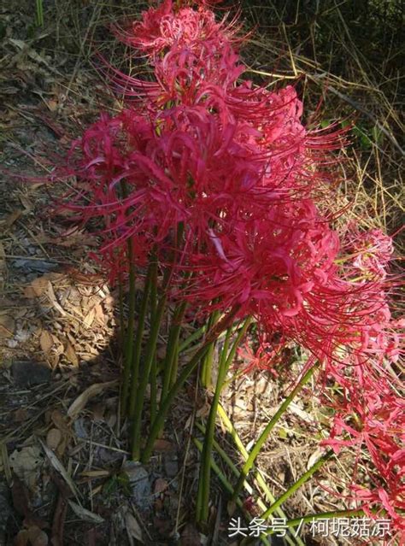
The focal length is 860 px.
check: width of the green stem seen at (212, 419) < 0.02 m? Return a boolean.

true

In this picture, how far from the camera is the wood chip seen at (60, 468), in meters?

1.095 m

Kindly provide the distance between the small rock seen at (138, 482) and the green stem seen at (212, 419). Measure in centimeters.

16.2 cm

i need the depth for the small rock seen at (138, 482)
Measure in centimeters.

113.1 cm

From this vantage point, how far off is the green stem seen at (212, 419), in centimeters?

104.3 cm

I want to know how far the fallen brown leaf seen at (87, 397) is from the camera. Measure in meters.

1.167 m

